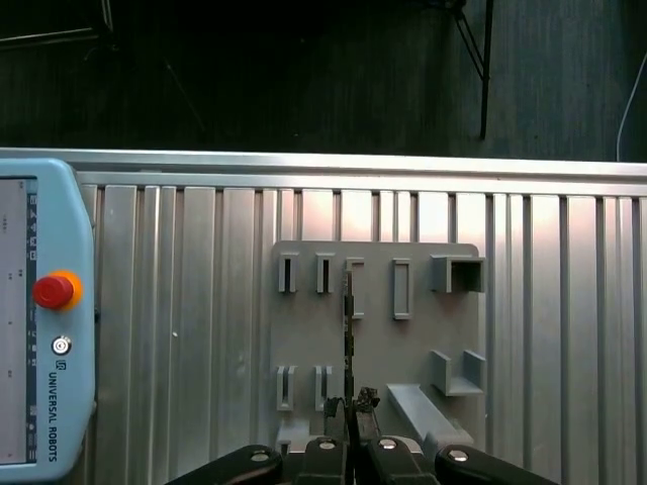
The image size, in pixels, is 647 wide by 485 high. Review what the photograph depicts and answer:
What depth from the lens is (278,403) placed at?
0.370 meters

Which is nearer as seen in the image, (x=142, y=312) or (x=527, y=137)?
(x=142, y=312)

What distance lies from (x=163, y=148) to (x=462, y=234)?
1.063 metres

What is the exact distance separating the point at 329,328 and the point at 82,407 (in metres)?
0.236

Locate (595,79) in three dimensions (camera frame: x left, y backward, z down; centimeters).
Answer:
(-89.3, -129.2, -55.0)

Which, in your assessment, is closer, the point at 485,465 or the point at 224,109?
the point at 485,465

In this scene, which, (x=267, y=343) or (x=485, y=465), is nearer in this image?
(x=485, y=465)

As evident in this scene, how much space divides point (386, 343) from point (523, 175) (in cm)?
22.7

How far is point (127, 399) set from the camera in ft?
1.290

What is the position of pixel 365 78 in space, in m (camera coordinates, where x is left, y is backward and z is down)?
(-0.136, -1.249, -0.531)

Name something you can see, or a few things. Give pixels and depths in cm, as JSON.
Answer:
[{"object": "grey plastic holder plate", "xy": [304, 334], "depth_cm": 39.6}]

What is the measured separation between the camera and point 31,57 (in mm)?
1214

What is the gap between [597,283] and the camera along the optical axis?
41.6 cm

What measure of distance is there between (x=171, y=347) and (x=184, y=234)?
0.112 meters

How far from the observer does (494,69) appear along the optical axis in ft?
4.181

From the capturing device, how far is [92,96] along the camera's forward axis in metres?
1.216

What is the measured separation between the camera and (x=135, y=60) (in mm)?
1227

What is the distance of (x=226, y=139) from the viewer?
122.3cm
